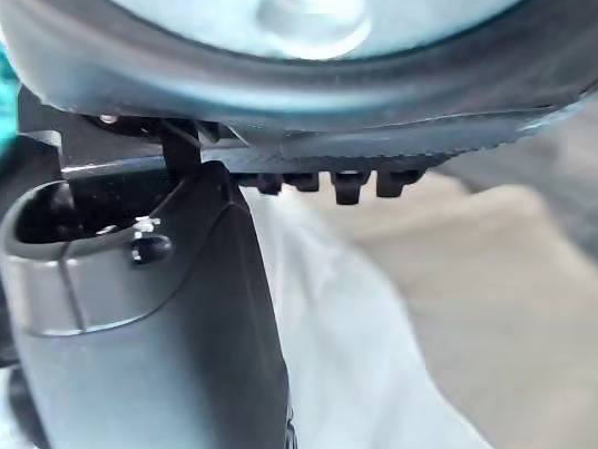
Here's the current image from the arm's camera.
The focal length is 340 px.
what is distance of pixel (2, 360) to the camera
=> 122 millimeters.
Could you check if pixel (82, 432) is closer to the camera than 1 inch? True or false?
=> False.
